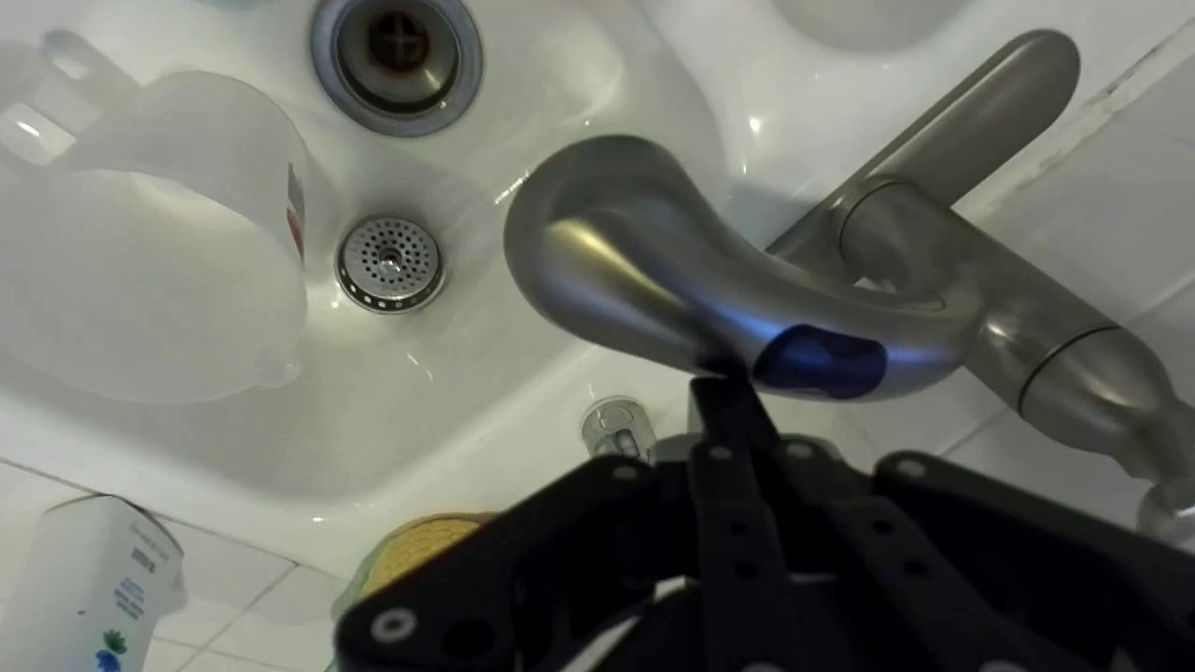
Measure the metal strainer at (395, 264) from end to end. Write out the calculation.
Actual size ≈ 8.0 cm
Endpoints: (337, 264), (442, 264)
Size in pixels = 442 - 337 = 105 px
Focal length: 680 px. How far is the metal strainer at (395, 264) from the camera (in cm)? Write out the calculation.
Distance from the camera = focal length × actual size / size in pixels = 680 × 8.0 / 105 = 51.8 cm
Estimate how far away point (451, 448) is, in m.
0.44
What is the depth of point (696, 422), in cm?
15.0
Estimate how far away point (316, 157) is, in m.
0.51
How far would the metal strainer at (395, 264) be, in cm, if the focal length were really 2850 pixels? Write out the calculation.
Distance from the camera = focal length × actual size / size in pixels = 2850 × 8.0 / 105 = 217.1 cm
